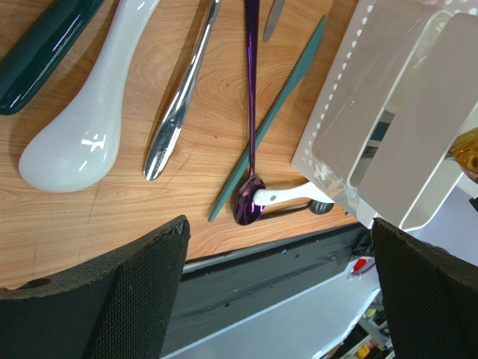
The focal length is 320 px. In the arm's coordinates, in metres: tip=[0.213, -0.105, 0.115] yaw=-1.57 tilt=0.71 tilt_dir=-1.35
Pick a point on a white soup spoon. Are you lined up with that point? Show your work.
White soup spoon: at (81, 134)
Spot straight below the gripper: (176, 126)
Gap right in the picture ~ -0.053 m
Gap up in the picture ~ 0.022 m, ignoring height (the point only appears below the landing spot because of the viewpoint)
Picture right, in the arm's axes = (cos(yaw), sin(yaw)) = (cos(-1.57), sin(-1.57)) = (0.001, -1.000)
Picture up, in the arm's axes = (-sin(yaw), cos(yaw)) = (1.000, 0.001)
Move = gap right * picture right + gap up * picture up = -0.053 * (0.001, -1.000) + 0.022 * (1.000, 0.001) = (0.022, 0.053) m
Goal = tip + move = (0.213, -0.105) + (0.022, 0.053) = (0.235, -0.052) m
Length of the move = sqrt(0.022**2 + 0.053**2) = 0.057 m
Lined up (within 0.02 m)? 0.057 >= 0.02, so no
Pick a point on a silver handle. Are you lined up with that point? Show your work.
Silver handle: at (178, 104)
Spot straight below the gripper: (176, 126)
Gap right in the picture ~ 0.005 m
Gap up in the picture ~ 0.014 m
Picture right, in the arm's axes = (cos(yaw), sin(yaw)) = (cos(-1.57), sin(-1.57)) = (0.001, -1.000)
Picture up, in the arm's axes = (-sin(yaw), cos(yaw)) = (1.000, 0.001)
Move = gap right * picture right + gap up * picture up = 0.005 * (0.001, -1.000) + 0.014 * (1.000, 0.001) = (0.014, -0.005) m
Goal = tip + move = (0.213, -0.105) + (0.014, -0.005) = (0.227, -0.110) m
Length of the move = sqrt(0.014**2 + (-0.005)**2) = 0.015 m
Lined up (within 0.02 m)? 0.015 < 0.02, so yes
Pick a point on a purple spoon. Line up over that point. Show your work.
Purple spoon: at (251, 112)
Spot straight below the gripper: (176, 126)
Gap right in the picture ~ 0.060 m
Gap up in the picture ~ -0.012 m, ignoring height (the point only appears above the landing spot because of the viewpoint)
Picture right, in the arm's axes = (cos(yaw), sin(yaw)) = (cos(-1.57), sin(-1.57)) = (0.001, -1.000)
Picture up, in the arm's axes = (-sin(yaw), cos(yaw)) = (1.000, 0.001)
Move = gap right * picture right + gap up * picture up = 0.060 * (0.001, -1.000) + (-0.012) * (1.000, 0.001) = (-0.012, -0.060) m
Goal = tip + move = (0.213, -0.105) + (-0.012, -0.060) = (0.201, -0.165) m
Length of the move = sqrt((-0.012)**2 + (-0.060)**2) = 0.061 m
Lined up to begin with (within 0.02 m)? 0.061 >= 0.02, so no
